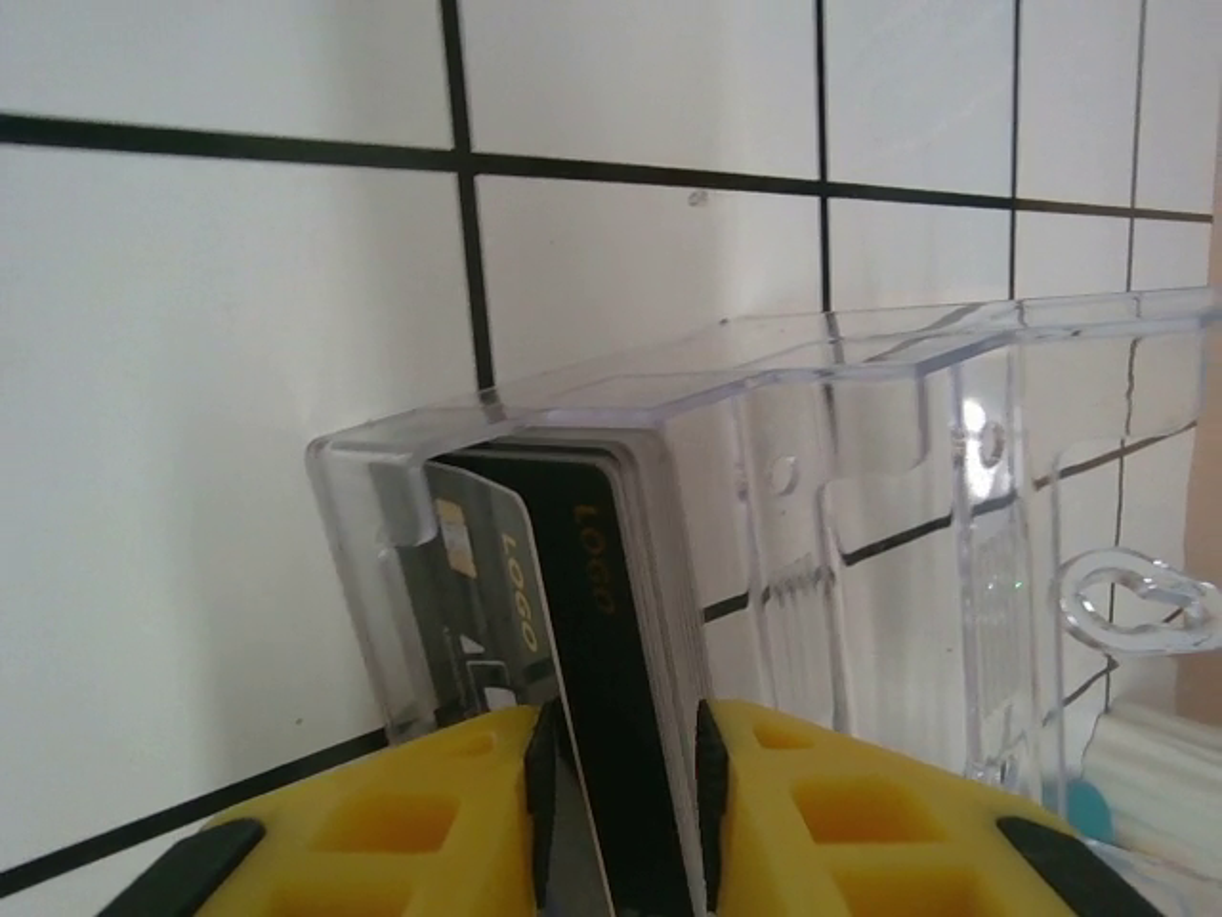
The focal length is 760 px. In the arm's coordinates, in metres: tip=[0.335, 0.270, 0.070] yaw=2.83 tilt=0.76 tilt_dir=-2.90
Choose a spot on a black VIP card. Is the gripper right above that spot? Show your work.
Black VIP card: pixel (566, 491)
Going straight down, the gripper lands at: (611, 736)
Error right in the picture ≈ -0.004 m
Error up in the picture ≈ 0.031 m
Picture right, in the arm's axes = (cos(yaw), sin(yaw)) = (cos(2.83), sin(2.83)) = (-0.952, 0.307)
Picture up, in the arm's axes = (-sin(yaw), cos(yaw)) = (-0.307, -0.952)
Move = error right × picture right + error up × picture up = -0.004 × (-0.952, 0.307) + 0.031 × (-0.307, -0.952) = (-0.006, -0.031) m
New position = tip + move = (0.335, 0.270) + (-0.006, -0.031) = (0.329, 0.239) m
Length of the move = √((-0.006)² + (-0.031)²) = 0.032 m
Lined up (within 0.02 m)? 0.032 ≥ 0.02, so no
